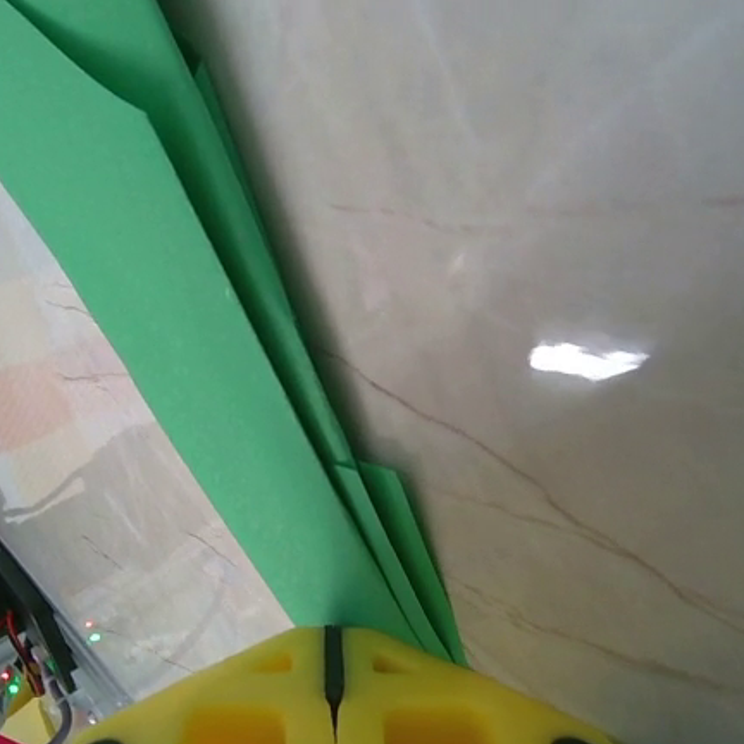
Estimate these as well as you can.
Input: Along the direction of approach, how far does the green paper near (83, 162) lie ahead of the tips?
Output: 0.028 meters
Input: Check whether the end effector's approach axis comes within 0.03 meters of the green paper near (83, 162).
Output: nope
